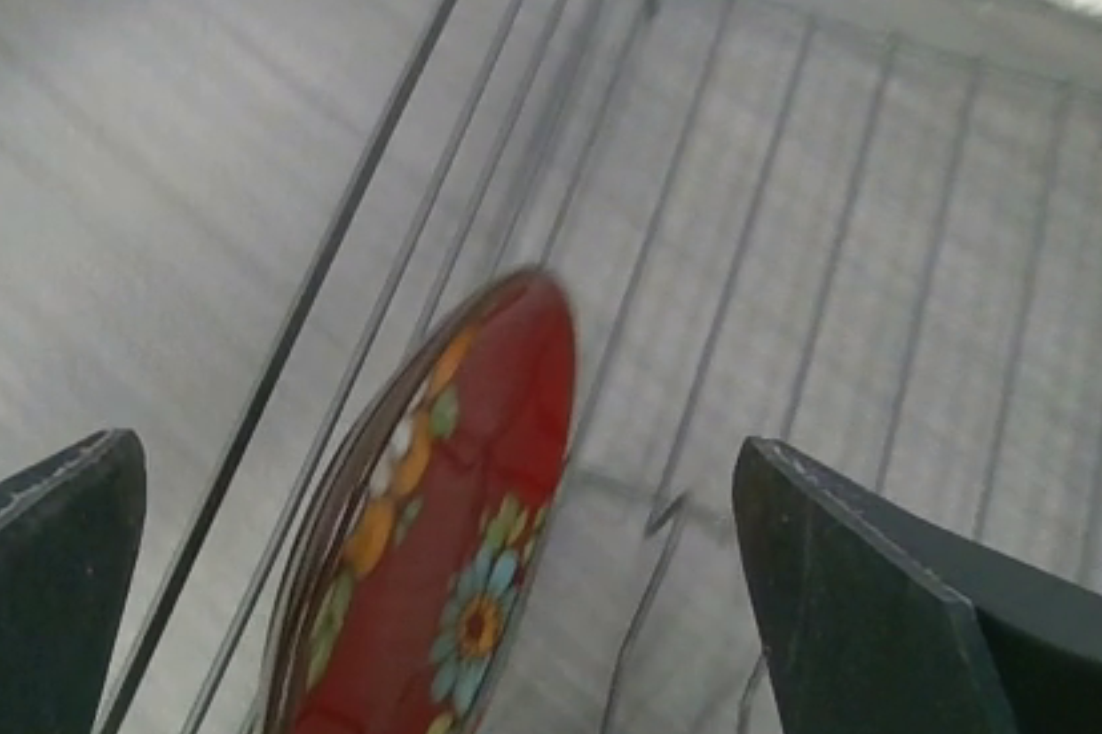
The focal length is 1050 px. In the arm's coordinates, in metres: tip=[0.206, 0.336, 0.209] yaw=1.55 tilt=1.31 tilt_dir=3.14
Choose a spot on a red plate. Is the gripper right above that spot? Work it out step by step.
Red plate: at (424, 605)
Going straight down, the gripper lands at: (483, 645)
Error right in the image ~ -0.013 m
Error up in the image ~ 0.003 m
Image right, in the arm's axes = (cos(yaw), sin(yaw)) = (cos(1.55), sin(1.55)) = (0.021, 1.000)
Image up, in the arm's axes = (-sin(yaw), cos(yaw)) = (-1.000, 0.021)
Move = error right * image right + error up * image up = -0.013 * (0.021, 1.000) + 0.003 * (-1.000, 0.021) = (-0.003, -0.013) m
New position = tip + move = (0.206, 0.336) + (-0.003, -0.013) = (0.203, 0.323) m
Length of the move = sqrt((-0.003)**2 + (-0.013)**2) = 0.013 m
Lined up (within 0.02 m)? 0.013 < 0.02, so yes
